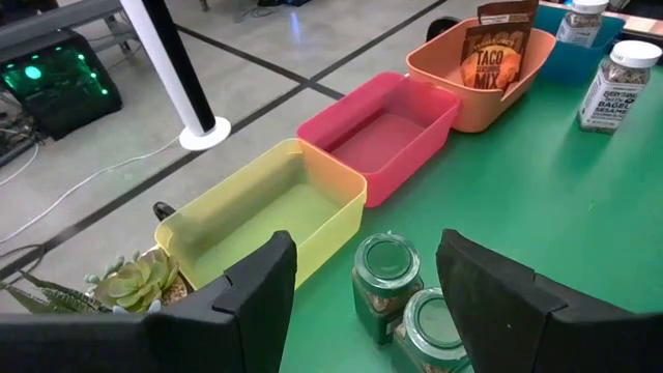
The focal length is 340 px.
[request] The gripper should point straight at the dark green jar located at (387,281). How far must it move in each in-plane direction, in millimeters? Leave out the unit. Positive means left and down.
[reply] (-25, 79)
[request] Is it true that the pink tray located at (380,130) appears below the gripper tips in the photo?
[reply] no
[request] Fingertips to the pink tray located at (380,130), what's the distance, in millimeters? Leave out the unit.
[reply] 408
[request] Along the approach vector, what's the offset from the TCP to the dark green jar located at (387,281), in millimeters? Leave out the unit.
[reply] 93
